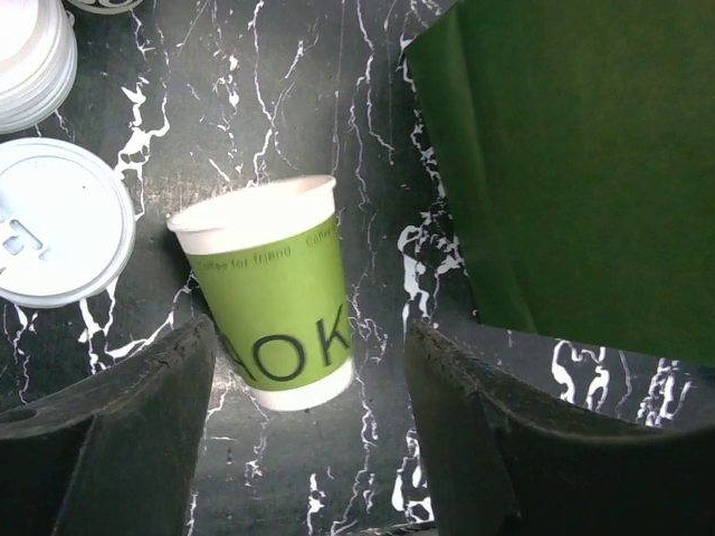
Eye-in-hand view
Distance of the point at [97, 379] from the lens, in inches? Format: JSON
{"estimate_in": 3.6}

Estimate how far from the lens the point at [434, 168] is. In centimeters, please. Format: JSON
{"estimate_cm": 35.3}

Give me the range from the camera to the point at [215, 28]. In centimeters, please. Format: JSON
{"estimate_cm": 28.5}

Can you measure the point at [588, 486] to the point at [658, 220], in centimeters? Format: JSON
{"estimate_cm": 20.1}

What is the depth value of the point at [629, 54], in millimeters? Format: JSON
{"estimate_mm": 202}

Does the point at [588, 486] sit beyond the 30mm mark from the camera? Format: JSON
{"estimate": true}

